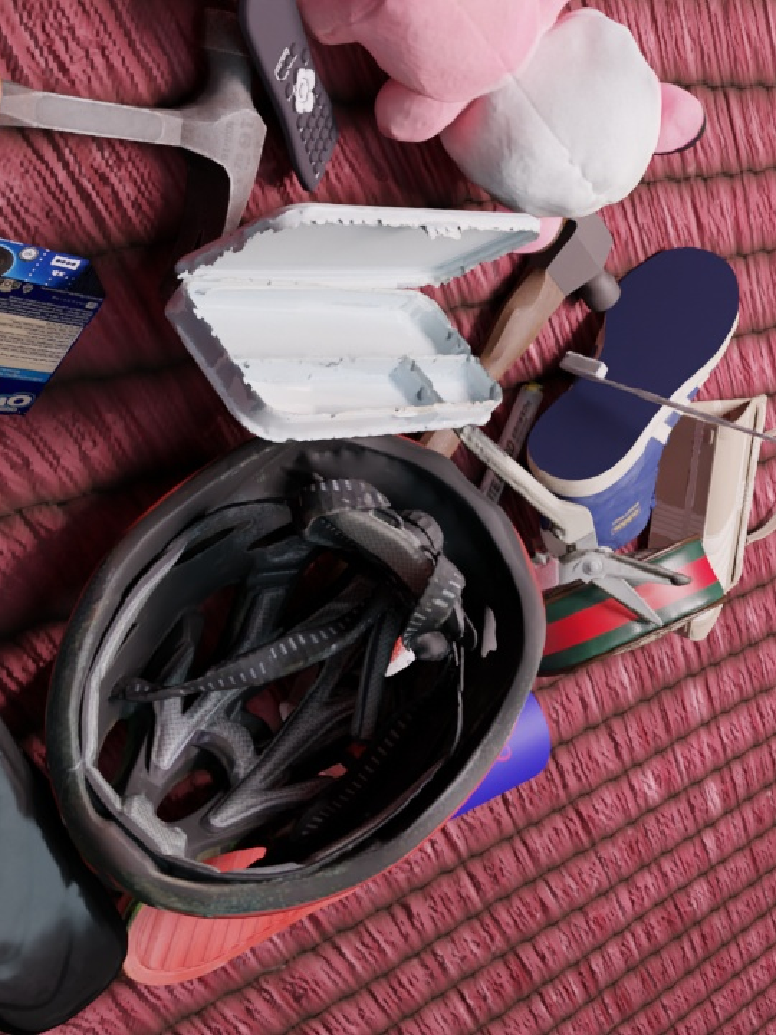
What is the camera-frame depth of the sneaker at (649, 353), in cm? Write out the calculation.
Edge pixels: (723, 259), (598, 539)
Real span across the line of sight ≈ 21.2 cm
Span in the image = √((723 − 598)² + (539 − 259)²) = 307 px
Focal length ≈ 1320 px
Distance from the camera = focal length × real span / span in the image = 1320 × 21.2 / 307 = 91.2 cm
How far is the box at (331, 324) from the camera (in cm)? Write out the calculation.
Edge pixels: (169, 317), (536, 220)
Real span across the line of sight ≈ 19.1 cm
Span in the image = √((536 − 169)² + (317 − 220)²) = 380 px
Distance from the camera = focal length × real span / span in the image = 1320 × 19.1 / 380 = 66.3 cm
